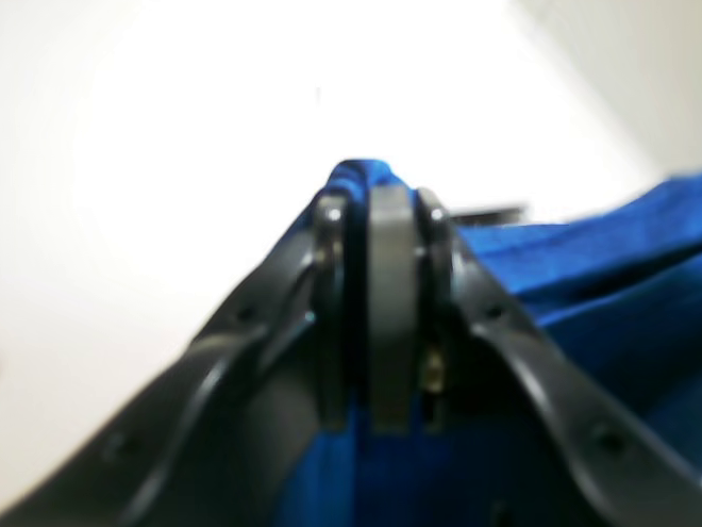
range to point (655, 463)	5.8 cm
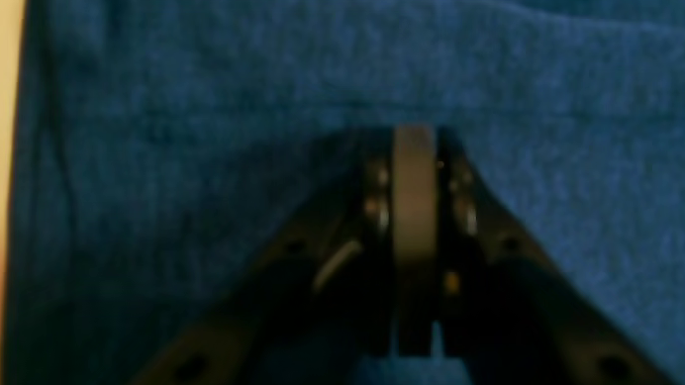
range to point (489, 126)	12.4 cm
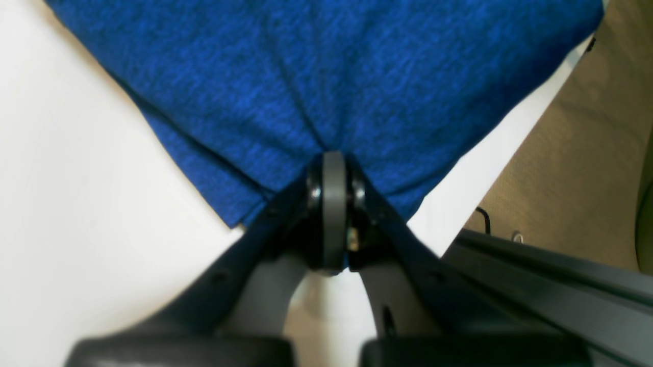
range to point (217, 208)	12.4 cm
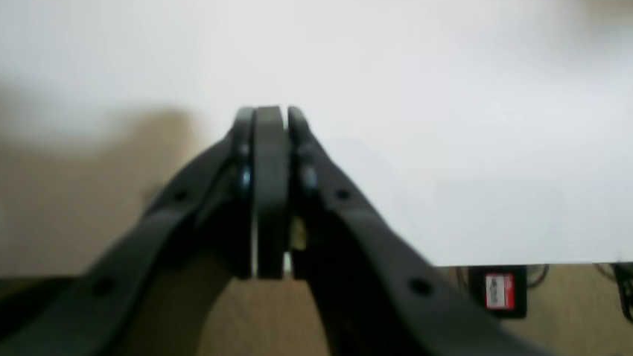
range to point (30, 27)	15.3 cm
